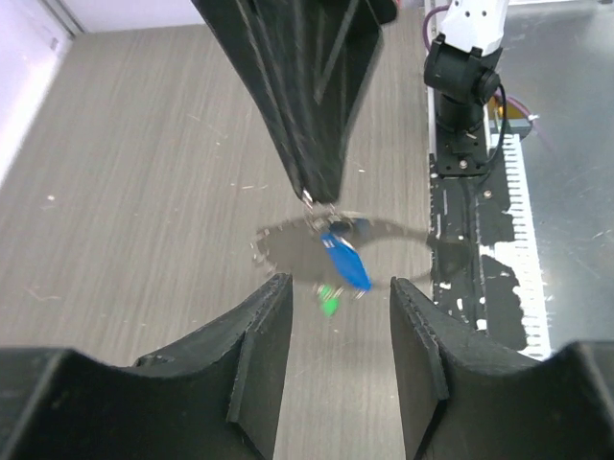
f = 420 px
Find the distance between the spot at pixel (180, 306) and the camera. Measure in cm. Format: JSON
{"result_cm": 56.5}
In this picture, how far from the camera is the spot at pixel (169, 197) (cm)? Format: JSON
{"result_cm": 65.2}
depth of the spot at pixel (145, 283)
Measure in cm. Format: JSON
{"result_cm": 59.4}
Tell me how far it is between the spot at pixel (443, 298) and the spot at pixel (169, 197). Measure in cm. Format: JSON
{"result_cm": 42.8}
